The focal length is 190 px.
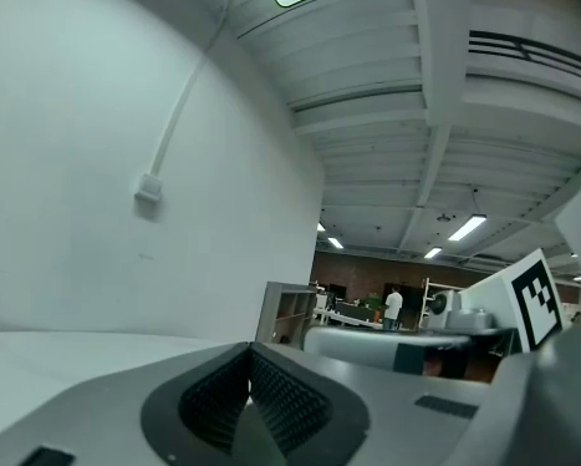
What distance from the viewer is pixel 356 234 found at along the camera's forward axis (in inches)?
188.08

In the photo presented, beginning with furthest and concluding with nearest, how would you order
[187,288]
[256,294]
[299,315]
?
1. [299,315]
2. [256,294]
3. [187,288]

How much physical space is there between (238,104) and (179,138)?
500 millimetres

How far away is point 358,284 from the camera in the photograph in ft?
16.478

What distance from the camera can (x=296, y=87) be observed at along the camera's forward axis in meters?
1.380

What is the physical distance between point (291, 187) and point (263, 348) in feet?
5.226

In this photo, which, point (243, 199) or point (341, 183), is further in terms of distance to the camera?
point (341, 183)

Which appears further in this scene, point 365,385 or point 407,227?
point 407,227

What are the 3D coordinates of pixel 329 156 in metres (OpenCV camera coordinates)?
(0.484, -0.929, 2.272)

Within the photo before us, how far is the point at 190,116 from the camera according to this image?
717mm

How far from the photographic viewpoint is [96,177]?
0.403 metres

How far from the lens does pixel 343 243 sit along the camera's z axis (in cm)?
508.9

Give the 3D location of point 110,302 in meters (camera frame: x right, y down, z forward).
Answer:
(-0.624, 0.235, 0.440)

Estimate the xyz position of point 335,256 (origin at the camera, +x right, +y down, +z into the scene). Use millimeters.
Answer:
(1272, 635, 5338)

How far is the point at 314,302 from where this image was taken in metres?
1.942

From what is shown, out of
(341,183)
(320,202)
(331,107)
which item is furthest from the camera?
(341,183)

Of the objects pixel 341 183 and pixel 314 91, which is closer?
pixel 314 91

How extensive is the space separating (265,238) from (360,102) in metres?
1.330

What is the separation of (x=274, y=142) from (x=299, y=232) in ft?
2.718

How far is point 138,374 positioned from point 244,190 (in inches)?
43.17

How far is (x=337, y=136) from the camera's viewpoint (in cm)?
192.2

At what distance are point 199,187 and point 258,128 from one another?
2.103 feet

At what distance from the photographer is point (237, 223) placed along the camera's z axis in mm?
1034
